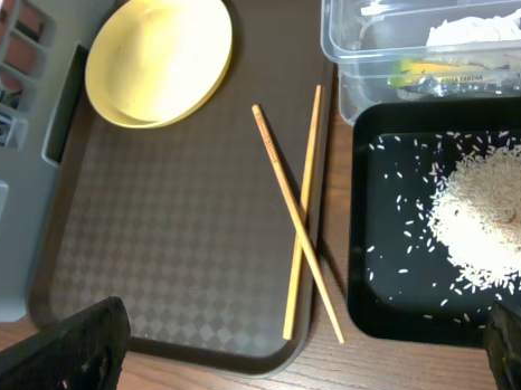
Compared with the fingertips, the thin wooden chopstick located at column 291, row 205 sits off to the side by 1 cm left.
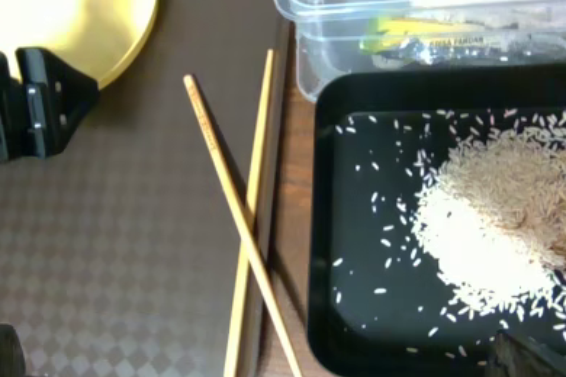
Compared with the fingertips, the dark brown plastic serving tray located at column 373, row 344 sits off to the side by 8 cm right.
